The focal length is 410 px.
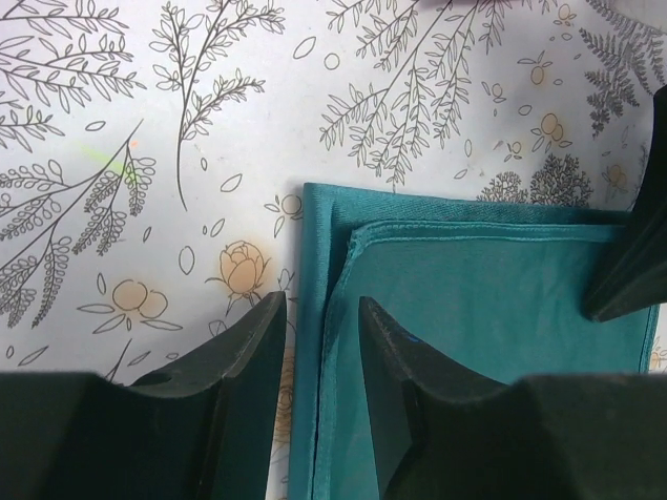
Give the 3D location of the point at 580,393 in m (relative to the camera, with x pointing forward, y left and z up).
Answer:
(0.033, -0.020, -0.012)

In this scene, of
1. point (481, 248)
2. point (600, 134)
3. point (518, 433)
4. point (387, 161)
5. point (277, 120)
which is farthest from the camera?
point (600, 134)

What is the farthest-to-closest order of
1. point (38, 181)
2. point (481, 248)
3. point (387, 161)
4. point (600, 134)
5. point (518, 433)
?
point (600, 134) → point (481, 248) → point (387, 161) → point (38, 181) → point (518, 433)

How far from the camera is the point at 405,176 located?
174 mm

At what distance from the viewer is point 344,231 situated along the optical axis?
0.524ft

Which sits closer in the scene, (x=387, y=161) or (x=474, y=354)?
(x=387, y=161)

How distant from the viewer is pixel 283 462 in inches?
6.60

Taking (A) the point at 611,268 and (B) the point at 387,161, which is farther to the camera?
(A) the point at 611,268

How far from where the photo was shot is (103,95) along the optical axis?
12.4 centimetres

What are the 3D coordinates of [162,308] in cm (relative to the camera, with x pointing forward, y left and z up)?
(14.0, 5.9, -2.0)

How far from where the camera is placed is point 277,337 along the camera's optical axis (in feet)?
0.395

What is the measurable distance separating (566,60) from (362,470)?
0.217 m

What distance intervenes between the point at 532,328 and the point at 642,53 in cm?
16.2

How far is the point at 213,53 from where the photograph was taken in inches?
5.34

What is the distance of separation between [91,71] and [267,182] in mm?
63

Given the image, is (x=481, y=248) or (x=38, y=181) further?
(x=481, y=248)

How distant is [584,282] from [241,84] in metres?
0.201

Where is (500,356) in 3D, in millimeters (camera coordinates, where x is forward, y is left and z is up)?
(209, -85, -54)

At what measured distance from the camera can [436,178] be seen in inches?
7.09

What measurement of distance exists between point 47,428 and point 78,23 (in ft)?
0.430

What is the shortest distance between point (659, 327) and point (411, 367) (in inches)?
10.87

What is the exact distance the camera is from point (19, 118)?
4.57 inches

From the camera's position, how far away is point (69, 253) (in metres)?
0.126
